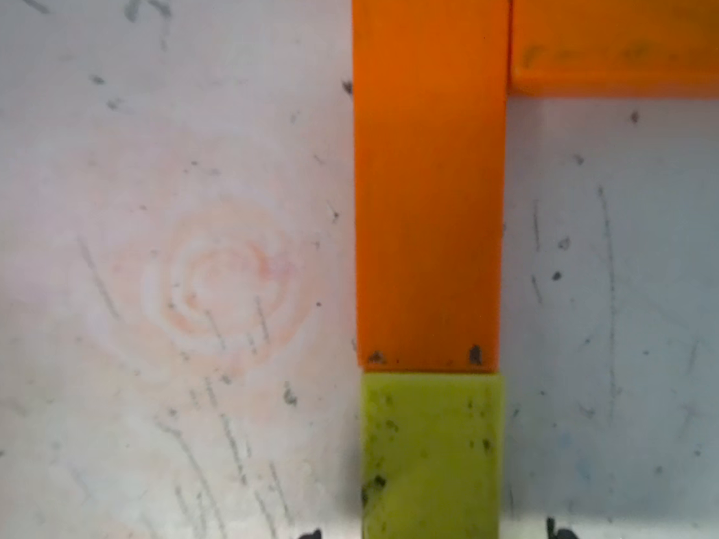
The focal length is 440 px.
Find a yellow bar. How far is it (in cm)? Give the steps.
Pixel: (430, 470)
Endpoints: (362, 524), (498, 524)
Apparent size = 498 − 362 = 136 px
Physical size ≈ 2.8 cm
Depth = focal length × physical size ÷ apparent size = 440 × 2.8 ÷ 136 = 9.1 cm
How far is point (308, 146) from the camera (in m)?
0.10
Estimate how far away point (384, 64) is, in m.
0.08
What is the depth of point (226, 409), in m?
0.10
